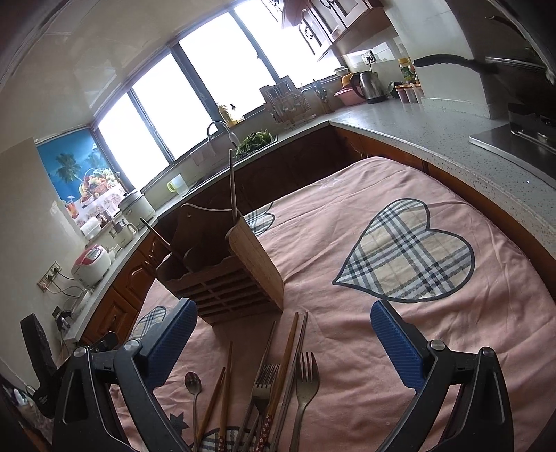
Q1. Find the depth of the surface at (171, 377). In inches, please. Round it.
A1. approximately 10in

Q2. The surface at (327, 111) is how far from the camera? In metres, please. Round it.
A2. approximately 1.40m

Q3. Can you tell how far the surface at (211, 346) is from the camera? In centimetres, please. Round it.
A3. approximately 30cm

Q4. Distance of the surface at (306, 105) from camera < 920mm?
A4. no

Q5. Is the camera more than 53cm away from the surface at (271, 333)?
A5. no

